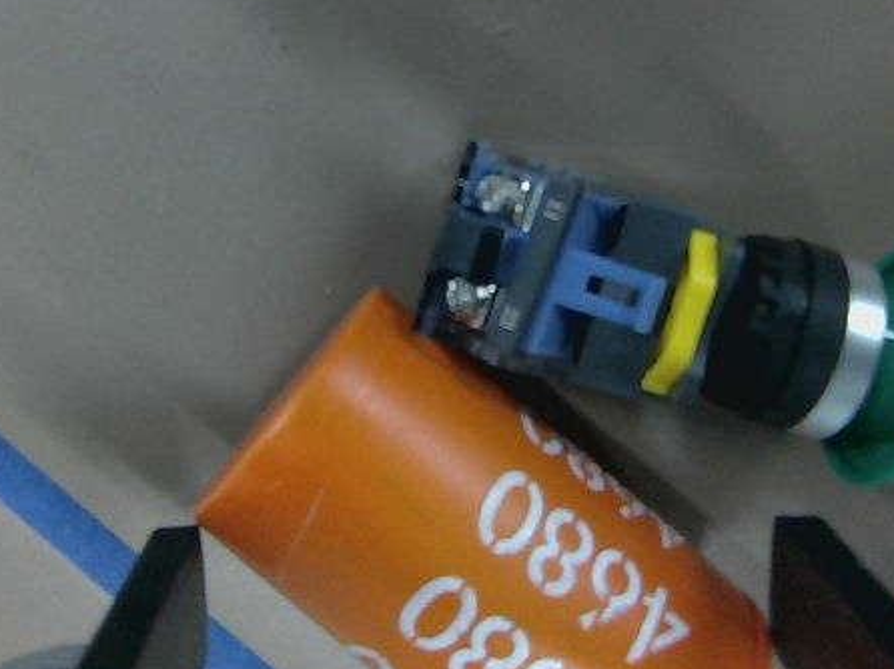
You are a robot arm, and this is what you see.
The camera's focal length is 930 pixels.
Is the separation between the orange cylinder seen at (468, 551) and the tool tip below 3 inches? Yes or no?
yes
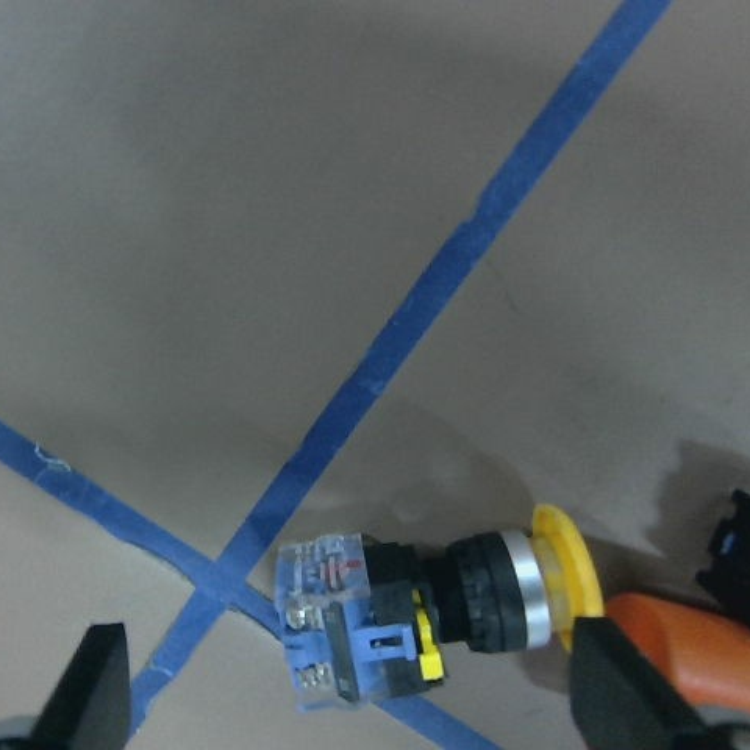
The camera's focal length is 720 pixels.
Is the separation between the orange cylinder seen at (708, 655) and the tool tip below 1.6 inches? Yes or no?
no
